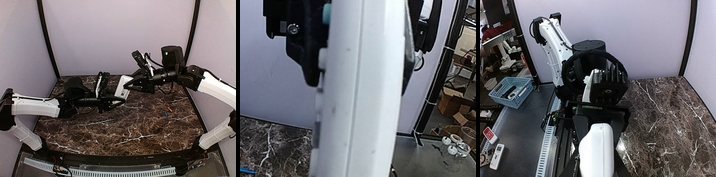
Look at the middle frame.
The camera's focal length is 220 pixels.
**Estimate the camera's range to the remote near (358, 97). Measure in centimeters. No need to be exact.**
5 centimetres

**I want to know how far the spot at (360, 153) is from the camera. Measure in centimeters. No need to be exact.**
5 centimetres

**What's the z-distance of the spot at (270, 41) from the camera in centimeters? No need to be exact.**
62 centimetres

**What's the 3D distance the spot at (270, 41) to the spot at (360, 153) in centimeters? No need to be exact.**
65 centimetres

